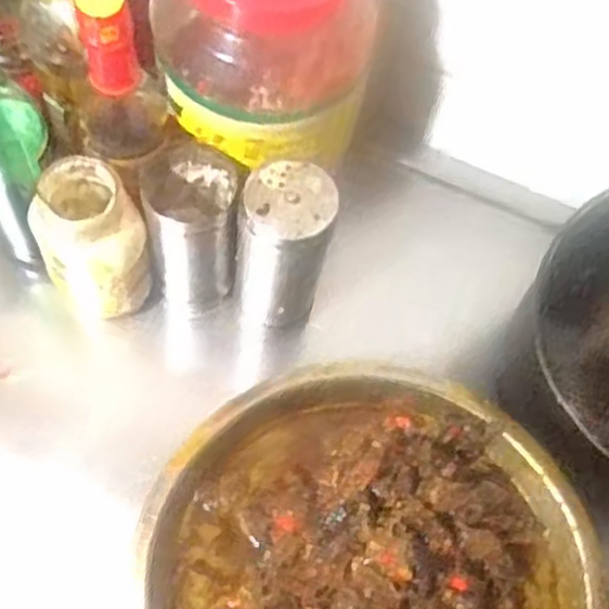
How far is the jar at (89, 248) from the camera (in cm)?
59.1
